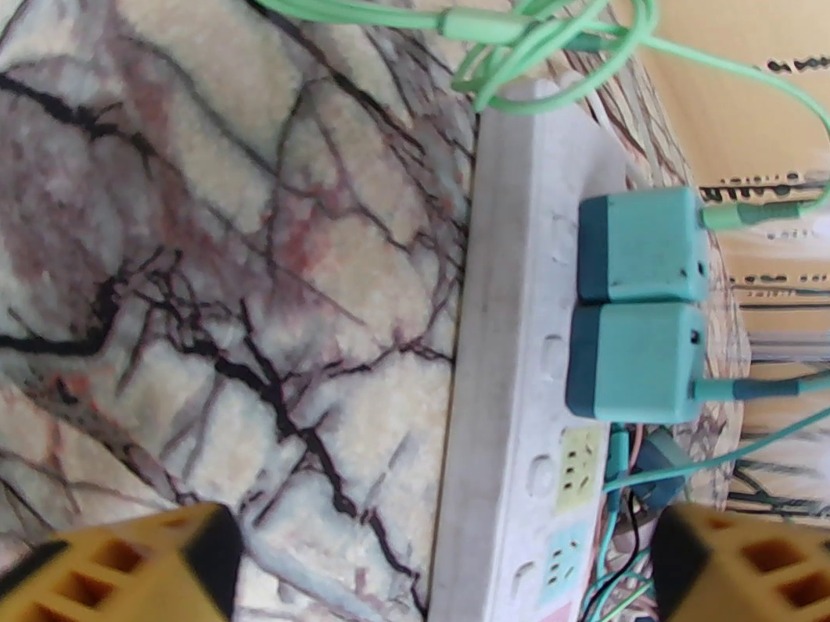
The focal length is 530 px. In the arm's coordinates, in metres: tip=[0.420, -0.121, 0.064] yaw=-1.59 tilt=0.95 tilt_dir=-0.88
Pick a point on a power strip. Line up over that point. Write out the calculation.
Power strip: pixel (502, 363)
Where the gripper would land: (272, 465)
Error right in the image ≈ 0.069 m
Error up in the image ≈ 0.025 m
Image right, in the arm's axes = (cos(yaw), sin(yaw)) = (cos(-1.59), sin(-1.59)) = (-0.019, -1.000)
Image up, in the arm's axes = (-sin(yaw), cos(yaw)) = (1.000, -0.019)
Move = error right * image right + error up * image up = 0.069 * (-0.019, -1.000) + 0.025 * (1.000, -0.019) = (0.024, -0.069) m
New position = tip + move = (0.420, -0.121) + (0.024, -0.069) = (0.444, -0.190) m
Distance to move = sqrt(0.024^2 + (-0.069)^2) = 0.073 m
Lined up before the move (within 0.02 m)? 0.073 >= 0.02, so no
